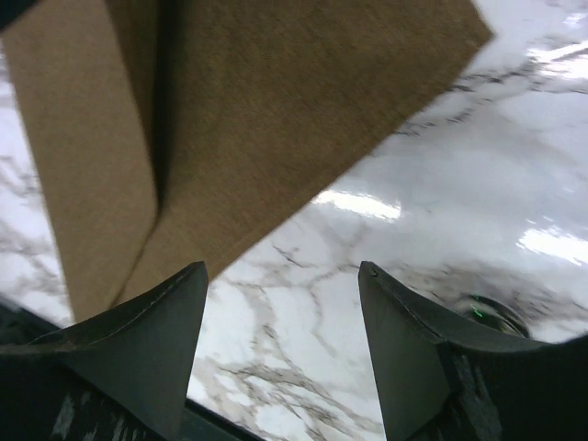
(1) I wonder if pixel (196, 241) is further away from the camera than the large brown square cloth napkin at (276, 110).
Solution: yes
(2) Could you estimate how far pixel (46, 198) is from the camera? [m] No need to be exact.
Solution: around 0.37 m
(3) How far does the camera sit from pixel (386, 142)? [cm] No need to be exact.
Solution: around 20 cm
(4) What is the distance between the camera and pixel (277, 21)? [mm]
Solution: around 201 mm
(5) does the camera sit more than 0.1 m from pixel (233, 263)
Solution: yes
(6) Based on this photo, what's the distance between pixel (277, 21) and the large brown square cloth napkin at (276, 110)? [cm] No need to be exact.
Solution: around 5 cm
